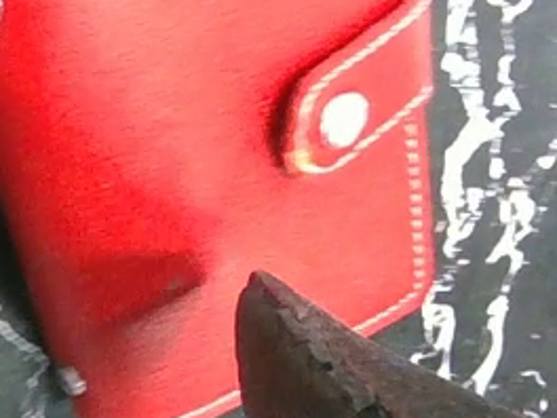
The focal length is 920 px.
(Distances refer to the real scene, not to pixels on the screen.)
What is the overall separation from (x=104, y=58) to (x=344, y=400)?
0.061 metres

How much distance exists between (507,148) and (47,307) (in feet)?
0.414

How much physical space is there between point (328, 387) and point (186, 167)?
5.5cm

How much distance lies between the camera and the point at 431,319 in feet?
0.800

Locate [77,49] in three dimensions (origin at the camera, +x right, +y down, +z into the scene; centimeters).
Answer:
(-2.9, -2.3, 12.7)

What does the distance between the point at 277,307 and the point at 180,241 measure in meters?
0.031

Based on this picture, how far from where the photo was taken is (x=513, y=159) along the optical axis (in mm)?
238

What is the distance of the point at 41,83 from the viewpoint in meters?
0.128

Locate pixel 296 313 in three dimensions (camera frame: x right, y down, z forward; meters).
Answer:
(0.002, 0.014, 0.124)

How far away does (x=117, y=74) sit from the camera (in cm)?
13.3

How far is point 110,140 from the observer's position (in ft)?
0.450

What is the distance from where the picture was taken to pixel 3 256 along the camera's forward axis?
15.6 cm

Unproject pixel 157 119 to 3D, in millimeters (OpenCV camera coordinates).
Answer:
(-19, -14, 140)

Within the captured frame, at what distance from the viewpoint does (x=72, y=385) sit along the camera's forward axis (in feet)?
0.531

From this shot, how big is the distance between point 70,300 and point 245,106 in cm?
4.4

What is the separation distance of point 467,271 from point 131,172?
0.411ft

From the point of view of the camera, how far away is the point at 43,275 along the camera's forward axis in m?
0.149

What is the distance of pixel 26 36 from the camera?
12.4 centimetres
